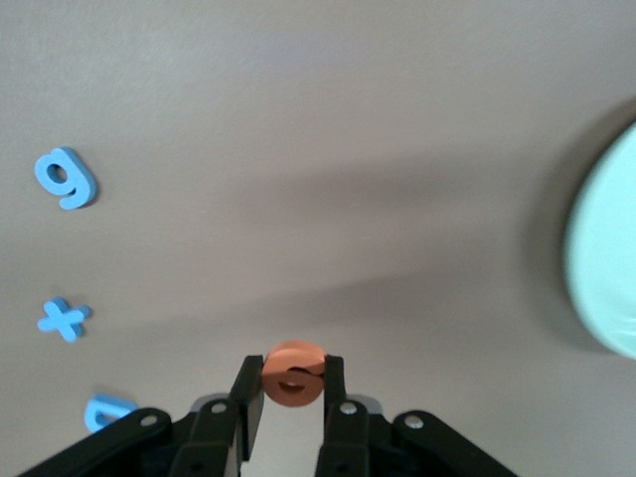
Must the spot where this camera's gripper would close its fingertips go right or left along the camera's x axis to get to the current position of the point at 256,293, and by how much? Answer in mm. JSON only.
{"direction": "left", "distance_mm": 32}

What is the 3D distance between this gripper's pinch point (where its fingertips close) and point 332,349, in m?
0.117

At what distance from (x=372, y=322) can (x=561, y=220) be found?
148 millimetres

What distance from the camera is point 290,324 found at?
26.9cm

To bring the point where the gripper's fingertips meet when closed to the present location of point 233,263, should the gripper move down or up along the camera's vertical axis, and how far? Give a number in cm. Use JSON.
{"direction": "up", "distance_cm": 4.4}

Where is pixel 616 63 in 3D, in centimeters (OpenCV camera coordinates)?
(18.1, -10.8, 23.3)

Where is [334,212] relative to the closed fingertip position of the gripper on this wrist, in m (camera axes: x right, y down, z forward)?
(0.020, -0.078, 0.083)

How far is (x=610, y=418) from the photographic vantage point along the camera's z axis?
1.052 feet

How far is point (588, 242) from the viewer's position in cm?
26.3

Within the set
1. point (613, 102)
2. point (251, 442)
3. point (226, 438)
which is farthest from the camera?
point (613, 102)

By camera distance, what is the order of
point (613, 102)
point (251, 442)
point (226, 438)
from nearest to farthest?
point (226, 438) < point (251, 442) < point (613, 102)

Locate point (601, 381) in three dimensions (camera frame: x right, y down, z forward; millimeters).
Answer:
(227, 114, 307)

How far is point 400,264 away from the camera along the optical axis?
26.2 cm

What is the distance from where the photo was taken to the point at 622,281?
27.6cm

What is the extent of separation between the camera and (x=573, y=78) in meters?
0.234

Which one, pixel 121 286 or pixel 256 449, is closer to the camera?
pixel 121 286

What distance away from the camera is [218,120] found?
0.224 metres

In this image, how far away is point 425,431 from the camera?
104mm

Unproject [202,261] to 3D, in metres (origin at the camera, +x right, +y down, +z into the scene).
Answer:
(-0.077, 0.014, 0.249)

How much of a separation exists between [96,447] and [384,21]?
23.3 centimetres

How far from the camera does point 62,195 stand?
0.727 ft

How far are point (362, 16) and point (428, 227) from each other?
0.437 feet

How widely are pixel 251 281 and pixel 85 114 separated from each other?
138 millimetres

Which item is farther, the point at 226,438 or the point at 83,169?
the point at 83,169

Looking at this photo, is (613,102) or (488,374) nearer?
(613,102)

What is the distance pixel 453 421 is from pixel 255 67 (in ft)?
0.979

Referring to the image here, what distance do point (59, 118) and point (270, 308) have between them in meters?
0.170
